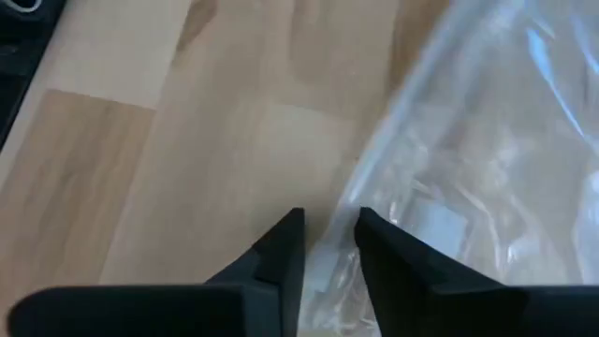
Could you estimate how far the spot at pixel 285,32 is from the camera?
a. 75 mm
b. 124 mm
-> b. 124 mm
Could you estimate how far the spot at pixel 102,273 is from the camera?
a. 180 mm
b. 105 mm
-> b. 105 mm
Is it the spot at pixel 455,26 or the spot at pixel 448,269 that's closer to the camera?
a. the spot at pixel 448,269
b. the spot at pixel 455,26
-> a. the spot at pixel 448,269
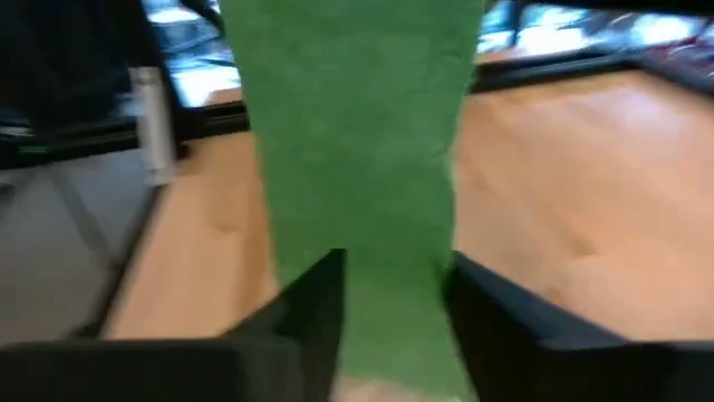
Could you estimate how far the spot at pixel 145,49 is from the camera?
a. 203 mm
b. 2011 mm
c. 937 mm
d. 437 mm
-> d. 437 mm
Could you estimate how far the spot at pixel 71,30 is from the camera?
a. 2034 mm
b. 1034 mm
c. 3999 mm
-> a. 2034 mm
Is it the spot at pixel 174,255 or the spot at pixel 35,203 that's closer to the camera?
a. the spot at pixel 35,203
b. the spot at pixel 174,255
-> b. the spot at pixel 174,255
